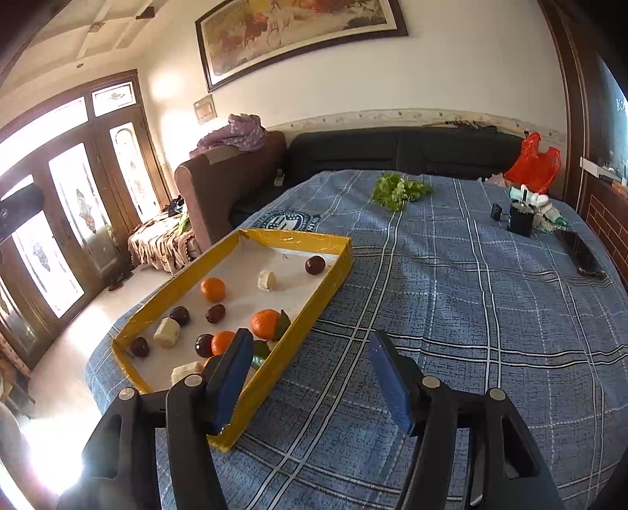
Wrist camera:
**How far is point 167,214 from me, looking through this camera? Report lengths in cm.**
Estimated at 231.7 centimeters.

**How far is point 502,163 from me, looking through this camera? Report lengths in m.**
I'd estimate 1.005 meters.

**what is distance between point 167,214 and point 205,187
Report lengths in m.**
About 1.435 meters.

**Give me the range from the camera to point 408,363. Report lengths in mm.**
It's roughly 83 millimeters from the lens.

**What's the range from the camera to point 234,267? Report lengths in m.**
It's roughly 0.405 meters from the lens.

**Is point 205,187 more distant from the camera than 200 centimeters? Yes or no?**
No

